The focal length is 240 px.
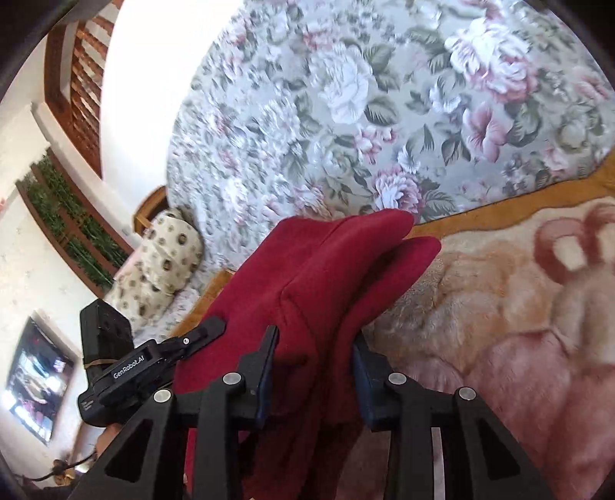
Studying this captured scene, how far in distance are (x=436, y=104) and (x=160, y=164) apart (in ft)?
4.261

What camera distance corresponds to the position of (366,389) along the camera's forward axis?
0.256 ft

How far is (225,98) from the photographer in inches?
15.52

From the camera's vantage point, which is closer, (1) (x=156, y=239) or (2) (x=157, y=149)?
(1) (x=156, y=239)

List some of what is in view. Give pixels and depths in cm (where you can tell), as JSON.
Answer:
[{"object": "blanket", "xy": [519, 307]}, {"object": "spotted cream cushion", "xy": [157, 269], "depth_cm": 63.2}]

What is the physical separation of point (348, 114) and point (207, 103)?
37.3cm

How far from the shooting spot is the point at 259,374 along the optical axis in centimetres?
8.7

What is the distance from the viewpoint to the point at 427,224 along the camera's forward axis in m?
0.291

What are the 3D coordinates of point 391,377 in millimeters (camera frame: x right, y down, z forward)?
(30, 38, 78)

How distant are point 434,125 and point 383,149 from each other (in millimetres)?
82

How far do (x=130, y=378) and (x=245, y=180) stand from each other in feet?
1.582

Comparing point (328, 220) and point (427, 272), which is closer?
point (427, 272)

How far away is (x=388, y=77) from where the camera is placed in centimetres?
22.4

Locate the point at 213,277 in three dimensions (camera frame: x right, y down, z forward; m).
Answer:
(-0.314, 0.013, 0.733)

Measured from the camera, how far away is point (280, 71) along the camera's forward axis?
304 millimetres

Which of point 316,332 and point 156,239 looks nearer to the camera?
point 316,332

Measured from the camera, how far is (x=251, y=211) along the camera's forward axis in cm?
53.2

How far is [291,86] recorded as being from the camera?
0.316 meters
